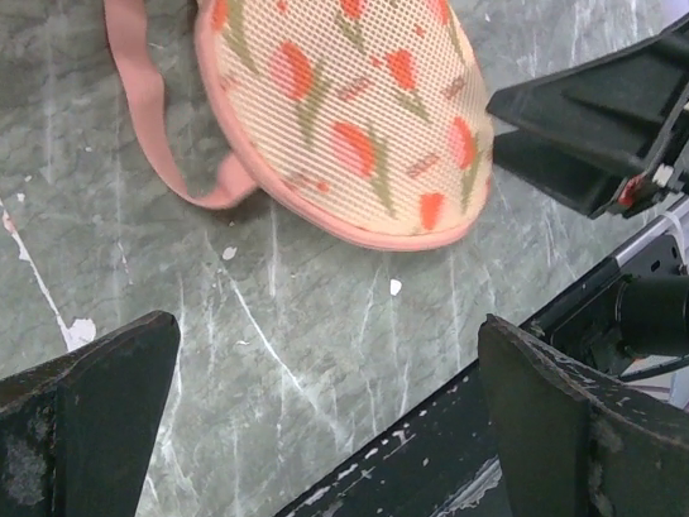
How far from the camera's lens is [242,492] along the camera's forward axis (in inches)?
10.88

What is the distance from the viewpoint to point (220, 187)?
0.275m

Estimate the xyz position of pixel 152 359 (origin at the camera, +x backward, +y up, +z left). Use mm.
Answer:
(-131, -24, 46)

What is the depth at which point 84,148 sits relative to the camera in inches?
9.88

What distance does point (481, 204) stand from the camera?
0.312m

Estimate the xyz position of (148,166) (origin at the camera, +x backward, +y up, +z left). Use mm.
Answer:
(-266, 45, 95)

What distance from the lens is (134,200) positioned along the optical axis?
26.1 centimetres

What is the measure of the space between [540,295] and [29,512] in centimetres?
37.7

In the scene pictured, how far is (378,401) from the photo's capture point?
1.062 ft

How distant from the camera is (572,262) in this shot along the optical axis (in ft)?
1.404

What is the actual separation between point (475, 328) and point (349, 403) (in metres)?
0.109

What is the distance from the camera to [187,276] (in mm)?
271

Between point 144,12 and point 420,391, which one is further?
point 420,391

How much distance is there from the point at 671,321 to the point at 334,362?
0.257 meters

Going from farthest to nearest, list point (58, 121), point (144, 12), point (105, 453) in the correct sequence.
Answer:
1. point (144, 12)
2. point (58, 121)
3. point (105, 453)

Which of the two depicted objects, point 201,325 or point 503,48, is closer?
point 201,325

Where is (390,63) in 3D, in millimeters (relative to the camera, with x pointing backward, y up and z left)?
(-286, 102, -24)

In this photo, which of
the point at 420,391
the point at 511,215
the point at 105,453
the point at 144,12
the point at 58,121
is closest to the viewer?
the point at 105,453

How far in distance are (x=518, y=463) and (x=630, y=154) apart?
0.190m

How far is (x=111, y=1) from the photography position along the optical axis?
0.262 m

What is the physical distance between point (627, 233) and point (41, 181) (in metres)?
0.446

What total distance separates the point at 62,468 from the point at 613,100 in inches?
10.31

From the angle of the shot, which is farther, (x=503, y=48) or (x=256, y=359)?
(x=503, y=48)
